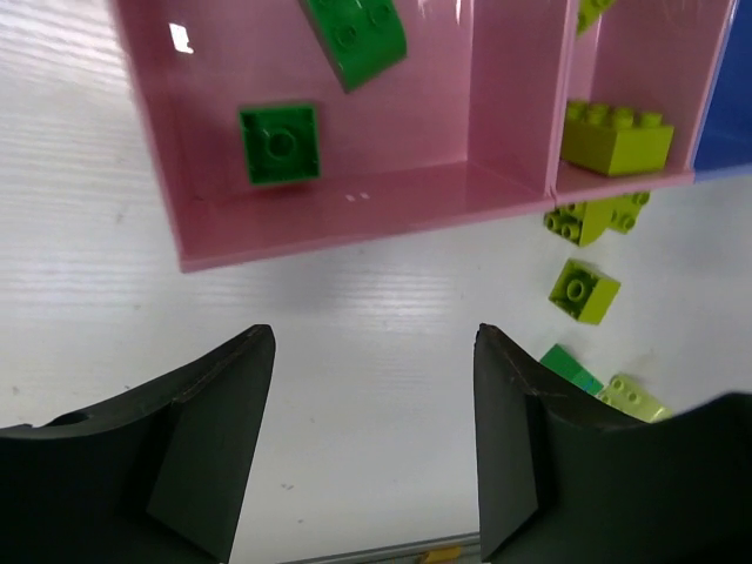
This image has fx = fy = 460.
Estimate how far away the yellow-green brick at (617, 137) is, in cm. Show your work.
Physical span: about 3.2 cm
Edge pixels: (611, 175), (622, 107)
Apparent span = sqrt((622 - 611)^2 + (175 - 107)^2) = 69 px
Distance from the camera = focal length * physical span / apparent span = 460 * 3.2 / 69 = 21.3 cm
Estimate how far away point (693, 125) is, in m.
0.202
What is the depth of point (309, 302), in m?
0.263
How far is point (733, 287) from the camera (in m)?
0.373
